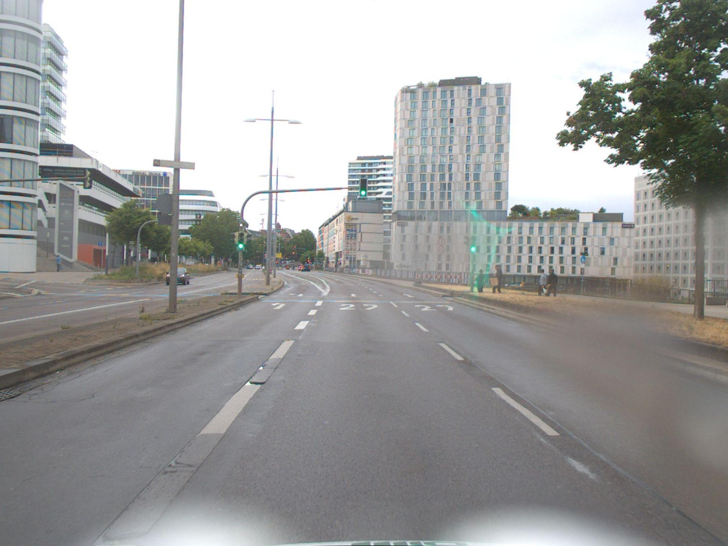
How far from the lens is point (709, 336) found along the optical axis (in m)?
13.2

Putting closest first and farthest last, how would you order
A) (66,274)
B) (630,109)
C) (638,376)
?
1. (638,376)
2. (630,109)
3. (66,274)

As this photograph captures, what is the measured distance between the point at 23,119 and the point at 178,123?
49841mm

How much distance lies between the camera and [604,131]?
21.2 metres

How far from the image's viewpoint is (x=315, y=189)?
128ft

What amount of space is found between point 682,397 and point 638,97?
1268 centimetres

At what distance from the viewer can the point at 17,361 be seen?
1091cm

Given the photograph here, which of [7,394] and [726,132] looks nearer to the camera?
[7,394]

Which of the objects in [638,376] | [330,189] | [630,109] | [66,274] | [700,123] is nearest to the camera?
[638,376]

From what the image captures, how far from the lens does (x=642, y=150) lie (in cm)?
2166

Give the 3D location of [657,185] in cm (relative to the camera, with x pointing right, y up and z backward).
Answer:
(848, 242, -2117)

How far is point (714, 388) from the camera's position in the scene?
994cm

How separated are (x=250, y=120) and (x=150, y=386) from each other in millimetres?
49501

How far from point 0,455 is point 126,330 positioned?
34.8ft

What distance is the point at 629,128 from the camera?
21264mm

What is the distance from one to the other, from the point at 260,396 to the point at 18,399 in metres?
2.97

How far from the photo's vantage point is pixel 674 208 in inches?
797

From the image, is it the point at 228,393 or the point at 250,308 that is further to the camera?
the point at 250,308

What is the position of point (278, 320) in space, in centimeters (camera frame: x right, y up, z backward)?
(-265, -139, -2266)

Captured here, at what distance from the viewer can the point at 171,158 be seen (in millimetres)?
21904

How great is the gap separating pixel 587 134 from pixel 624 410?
14.6 meters

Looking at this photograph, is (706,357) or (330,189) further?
(330,189)

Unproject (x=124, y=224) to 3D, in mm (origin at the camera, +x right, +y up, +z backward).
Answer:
(-20786, 4060, -63970)
